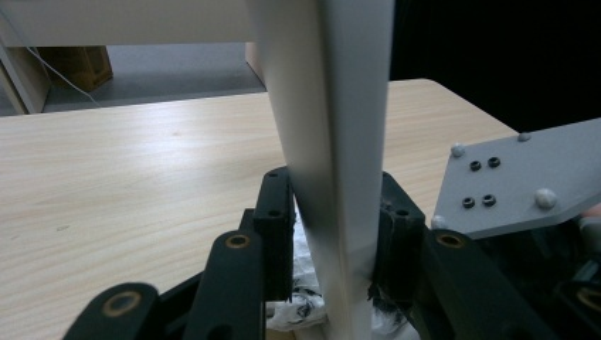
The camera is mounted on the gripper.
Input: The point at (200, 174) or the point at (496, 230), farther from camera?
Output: The point at (200, 174) is more distant.
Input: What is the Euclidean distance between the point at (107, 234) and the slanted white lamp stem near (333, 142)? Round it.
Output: It's about 0.28 metres.
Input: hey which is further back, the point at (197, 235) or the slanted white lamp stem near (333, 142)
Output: Farther: the point at (197, 235)
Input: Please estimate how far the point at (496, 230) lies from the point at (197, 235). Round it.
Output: Just about 0.24 metres.
